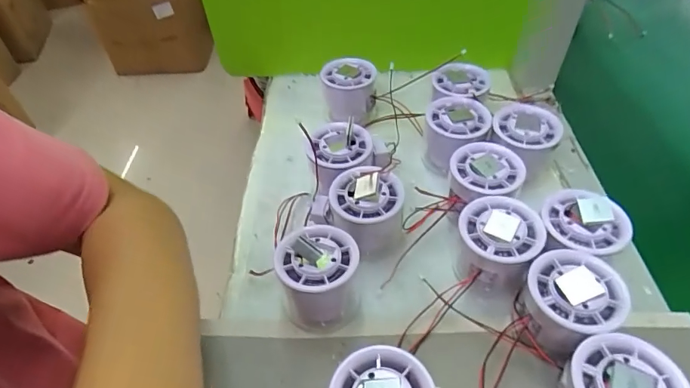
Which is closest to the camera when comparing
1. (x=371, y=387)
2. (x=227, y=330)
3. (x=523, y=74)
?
(x=371, y=387)

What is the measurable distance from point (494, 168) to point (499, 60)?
0.265 meters

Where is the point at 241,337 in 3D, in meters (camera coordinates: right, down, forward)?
(-0.074, 0.101, 0.308)

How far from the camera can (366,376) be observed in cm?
24.0

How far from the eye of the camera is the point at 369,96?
0.450m

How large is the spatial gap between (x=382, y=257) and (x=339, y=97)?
18.1 cm

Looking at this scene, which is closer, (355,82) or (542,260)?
(542,260)

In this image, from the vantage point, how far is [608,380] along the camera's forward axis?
237 millimetres

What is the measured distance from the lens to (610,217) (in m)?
0.297

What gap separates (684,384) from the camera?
227 millimetres

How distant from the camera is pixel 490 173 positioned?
1.131 ft

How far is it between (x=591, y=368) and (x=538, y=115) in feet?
0.740

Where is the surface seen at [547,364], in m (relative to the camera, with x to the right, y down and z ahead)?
(0.133, 0.112, 0.285)

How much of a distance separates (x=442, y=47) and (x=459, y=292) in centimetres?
30.8

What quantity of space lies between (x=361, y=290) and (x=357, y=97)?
0.205 meters

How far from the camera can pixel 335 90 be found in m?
0.437

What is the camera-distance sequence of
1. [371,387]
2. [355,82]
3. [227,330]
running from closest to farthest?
[371,387], [227,330], [355,82]

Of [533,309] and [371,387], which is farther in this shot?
[533,309]

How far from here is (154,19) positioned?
180.7 centimetres

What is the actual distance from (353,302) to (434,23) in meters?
0.284

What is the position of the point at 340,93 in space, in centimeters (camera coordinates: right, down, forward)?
(-0.5, -10.2, 44.2)

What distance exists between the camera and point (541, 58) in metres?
0.552

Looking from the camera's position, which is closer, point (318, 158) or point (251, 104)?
point (318, 158)
